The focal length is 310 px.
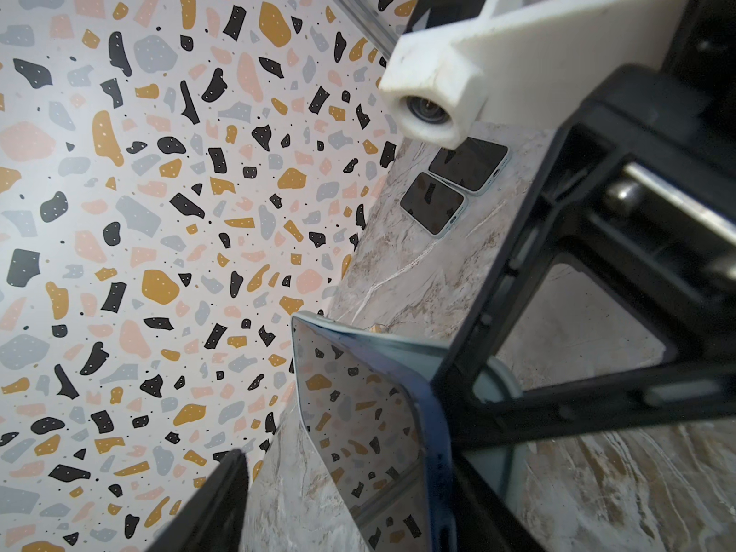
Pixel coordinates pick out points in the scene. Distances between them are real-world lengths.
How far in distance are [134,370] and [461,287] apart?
0.59 metres

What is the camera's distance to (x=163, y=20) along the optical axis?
1.621 feet

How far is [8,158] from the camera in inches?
16.43

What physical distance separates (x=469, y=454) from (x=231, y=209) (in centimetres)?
60.6

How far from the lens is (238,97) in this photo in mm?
568

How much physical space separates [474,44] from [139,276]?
24.22 inches

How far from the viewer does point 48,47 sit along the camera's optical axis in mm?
428

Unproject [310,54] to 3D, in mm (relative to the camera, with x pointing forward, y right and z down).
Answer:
(625, -117, -410)

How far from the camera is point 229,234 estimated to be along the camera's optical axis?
593mm

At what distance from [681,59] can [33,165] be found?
0.69m

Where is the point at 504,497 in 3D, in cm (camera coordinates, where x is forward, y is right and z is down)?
(8.4, 3.6, 5.6)

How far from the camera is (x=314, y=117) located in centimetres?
64.7

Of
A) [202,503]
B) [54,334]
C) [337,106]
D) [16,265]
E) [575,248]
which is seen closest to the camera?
[202,503]

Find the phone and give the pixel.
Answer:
(358, 420)

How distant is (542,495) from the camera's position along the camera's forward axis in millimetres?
286

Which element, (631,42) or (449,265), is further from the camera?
(449,265)

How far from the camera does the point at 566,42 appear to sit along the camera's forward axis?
0.09 m

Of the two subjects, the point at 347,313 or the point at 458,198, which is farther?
the point at 347,313
